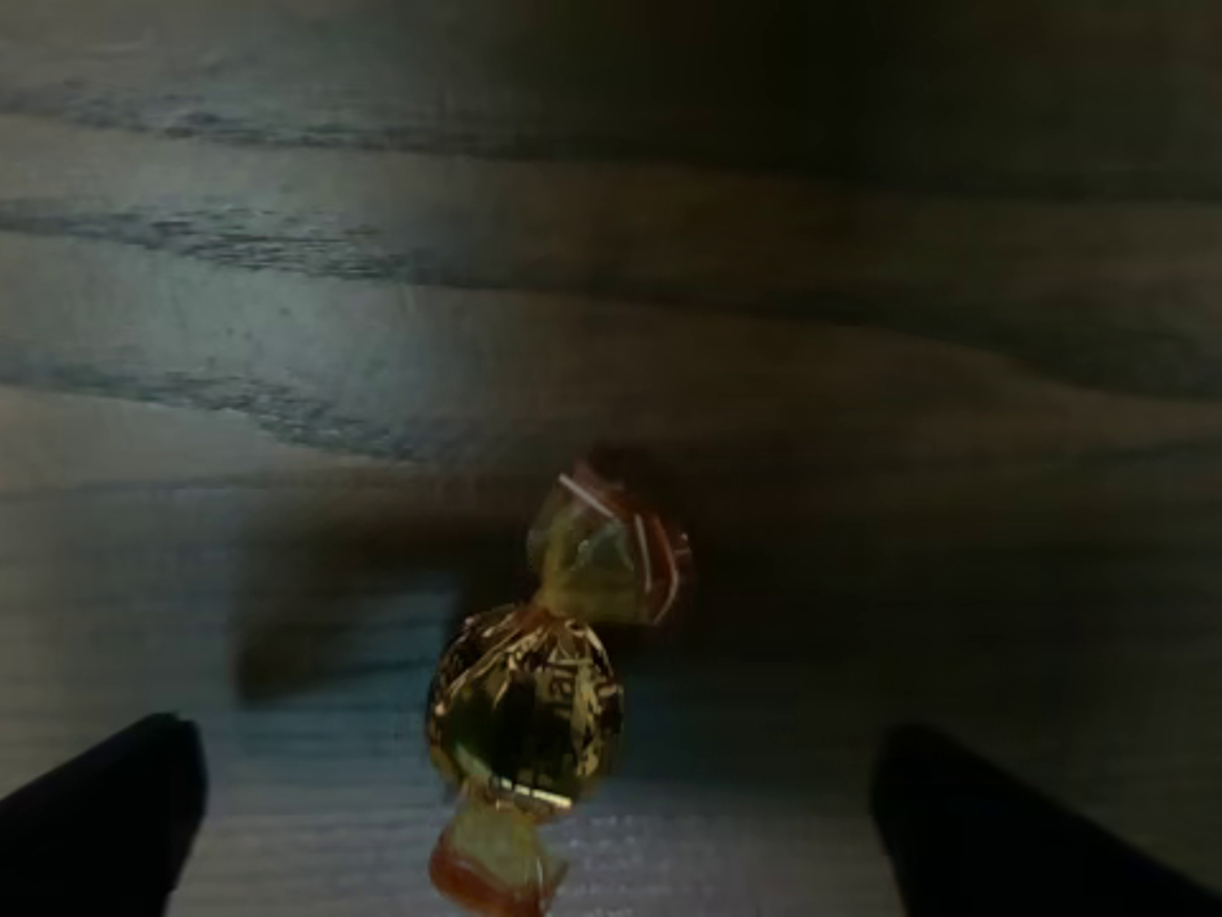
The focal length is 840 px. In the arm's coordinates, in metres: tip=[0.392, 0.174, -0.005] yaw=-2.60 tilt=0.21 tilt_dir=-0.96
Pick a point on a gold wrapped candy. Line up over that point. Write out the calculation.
Gold wrapped candy: at (533, 694)
Spot straight below the gripper: (550, 722)
Gap right in the picture: about -0.002 m
Gap up in the picture: about 0.007 m
Picture right, in the arm's axes = (cos(yaw), sin(yaw)) = (cos(-2.60), sin(-2.60)) = (-0.857, -0.516)
Picture up, in the arm's axes = (-sin(yaw), cos(yaw)) = (0.516, -0.857)
Move = gap right * picture right + gap up * picture up = -0.002 * (-0.857, -0.516) + 0.007 * (0.516, -0.857) = (0.005, -0.005) m
Target = tip + move = (0.392, 0.174) + (0.005, -0.005) = (0.397, 0.169) m
Distance to move = sqrt(0.005^2 + (-0.005)^2) = 0.007 m
Lined up already (within 0.02 m)? 0.007 < 0.02, so yes
